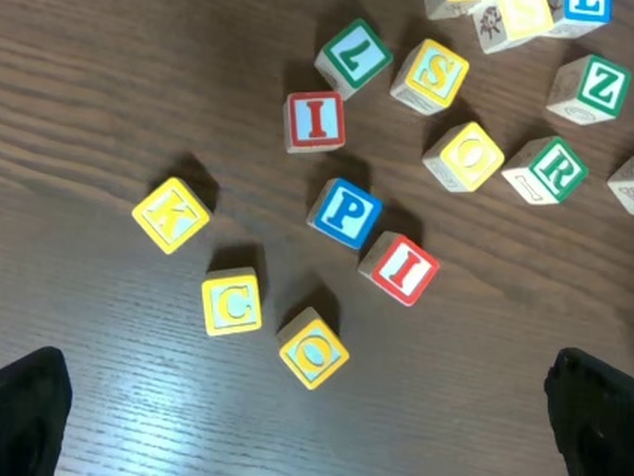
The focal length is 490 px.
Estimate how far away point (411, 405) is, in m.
0.307
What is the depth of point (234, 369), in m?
0.293
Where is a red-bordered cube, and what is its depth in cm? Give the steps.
Location: (399, 265)
Edges: (382, 289), (416, 244)
Size in pixels = √((416 − 382)² + (289 − 244)²) = 56 px
Physical size ≈ 3.1 cm
Distance = focal length × physical size / size in pixels = 490 × 3.1 / 56 = 27.1 cm
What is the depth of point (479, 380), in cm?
31.3
